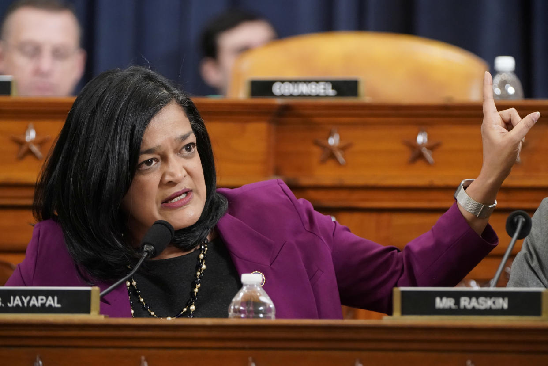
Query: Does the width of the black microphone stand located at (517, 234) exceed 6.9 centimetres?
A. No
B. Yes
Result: A.
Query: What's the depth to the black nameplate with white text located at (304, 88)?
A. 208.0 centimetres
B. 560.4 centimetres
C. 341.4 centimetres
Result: C.
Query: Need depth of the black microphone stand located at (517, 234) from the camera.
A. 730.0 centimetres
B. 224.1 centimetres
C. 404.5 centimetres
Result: B.
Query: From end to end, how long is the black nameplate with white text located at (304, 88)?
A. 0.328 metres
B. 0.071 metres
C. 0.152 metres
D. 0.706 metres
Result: A.
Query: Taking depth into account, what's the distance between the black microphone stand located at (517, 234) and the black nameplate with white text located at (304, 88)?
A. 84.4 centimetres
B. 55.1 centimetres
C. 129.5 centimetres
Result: C.
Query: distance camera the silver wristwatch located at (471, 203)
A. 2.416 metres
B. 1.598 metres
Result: A.
